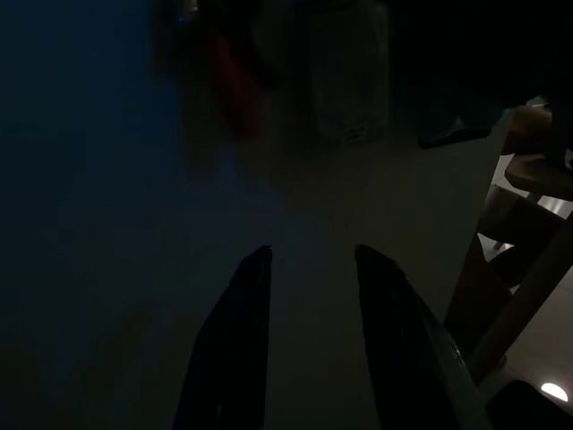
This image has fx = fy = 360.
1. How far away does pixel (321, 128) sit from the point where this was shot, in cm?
The camera is 21.9 centimetres from pixel (321, 128).
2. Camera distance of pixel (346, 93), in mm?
Roughly 216 millimetres.
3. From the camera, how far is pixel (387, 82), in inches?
Maybe 9.0 inches.
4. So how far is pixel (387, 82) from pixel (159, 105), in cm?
Estimated: 14.3 centimetres.
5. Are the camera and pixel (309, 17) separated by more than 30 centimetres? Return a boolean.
false
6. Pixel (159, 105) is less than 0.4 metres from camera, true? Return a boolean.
true
